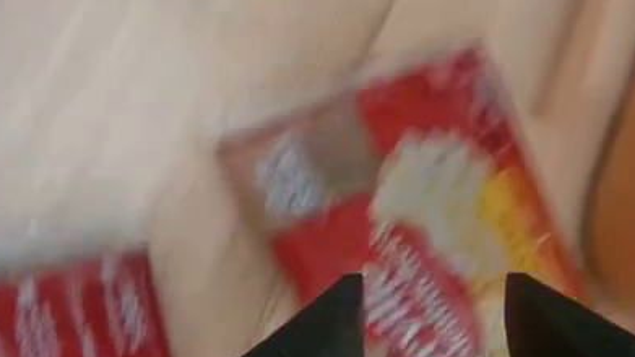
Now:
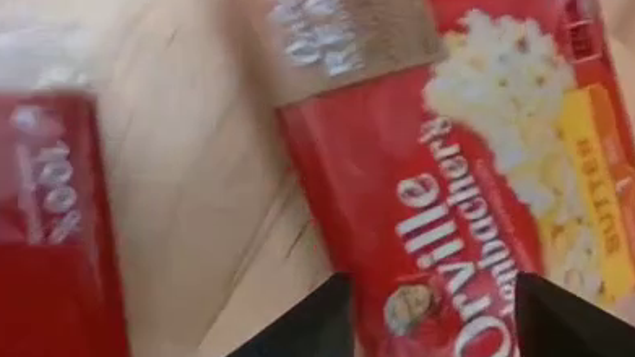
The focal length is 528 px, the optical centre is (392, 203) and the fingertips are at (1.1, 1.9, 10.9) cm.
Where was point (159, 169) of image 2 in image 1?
[190, 289]
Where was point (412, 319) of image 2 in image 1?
out of view
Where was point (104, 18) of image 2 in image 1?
[141, 198]
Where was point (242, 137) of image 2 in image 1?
[243, 257]
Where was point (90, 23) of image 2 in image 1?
[136, 199]
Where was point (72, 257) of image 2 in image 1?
out of view
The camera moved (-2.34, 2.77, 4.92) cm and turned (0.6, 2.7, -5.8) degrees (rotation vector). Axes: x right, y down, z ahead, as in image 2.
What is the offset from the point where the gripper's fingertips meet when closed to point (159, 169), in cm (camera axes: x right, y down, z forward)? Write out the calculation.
Match in image 1: (190, 289)
Lens distortion: small
Without the rotation = (190, 289) rotated by (-0.6, -2.7, 5.8) degrees = (152, 274)
Parallax in y = 274 - 169 = 105 px
Pixels from centre = 274 - 203 = 71 px
Depth = (focal length * move down - pixels from centre * move ahead) / parallax = (528 * 2.77 - 71 * 4.92) / 105 = (1462.56 - 349.32) / 105 = 1113.24 / 105 = 10.6 cm
Right of the camera = (x - centre x) * depth / focal length = (159 - 392) * 10.6 / 528 = -4.7 cm
Down from the camera = (y - centre y) * depth / focal length = (169 - 203) * 10.6 / 528 = -0.7 cm
From the fingertips = (right, down, depth) - fingertips = (-4.7, -0.7, 10.6) - (1.1, 1.9, 10.9) = (-5.8, -2.6, -0.3) cm
Would closing now pinch that exact spot? no
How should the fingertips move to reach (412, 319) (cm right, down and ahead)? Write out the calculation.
Match in image 1: out of view, so can't triangulate
Depth ≈ 11.9 cm
Right of the camera = (x - centre x) * depth / focal length = (412 - 392) * 11.9 / 528 = 0.5 cm
Down from the camera = (y - centre y) * depth / focal length = (319 - 203) * 11.9 / 528 = 2.6 cm
From the fingertips = (right, down, depth) - fingertips = (0.5, 2.6, 11.9) - (1.1, 1.9, 10.9) = (-0.6, 0.7, 1.0) cm
Would closing now pinch that exact spot? maybe
